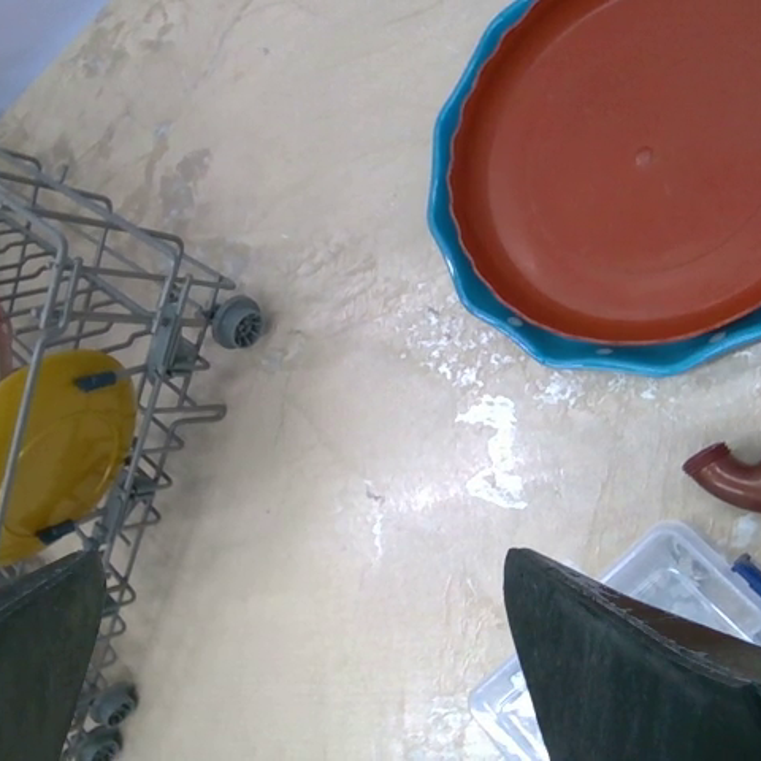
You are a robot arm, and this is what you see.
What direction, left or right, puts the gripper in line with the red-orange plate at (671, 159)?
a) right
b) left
a)
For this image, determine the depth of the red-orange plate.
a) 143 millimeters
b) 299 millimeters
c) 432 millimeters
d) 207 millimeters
b)
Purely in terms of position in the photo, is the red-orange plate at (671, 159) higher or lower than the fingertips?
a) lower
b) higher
b)
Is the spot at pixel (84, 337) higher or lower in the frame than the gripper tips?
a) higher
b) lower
a)
